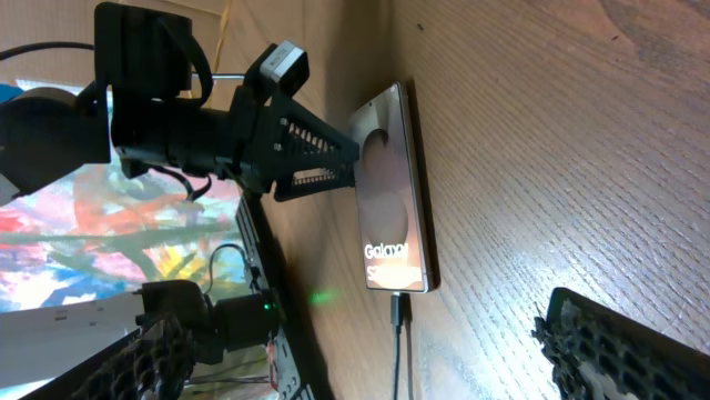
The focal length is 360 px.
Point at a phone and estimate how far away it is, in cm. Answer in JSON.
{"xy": [393, 229], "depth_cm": 28.6}
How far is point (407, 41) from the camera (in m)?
0.288
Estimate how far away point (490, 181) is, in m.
0.225
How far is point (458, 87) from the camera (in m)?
0.246
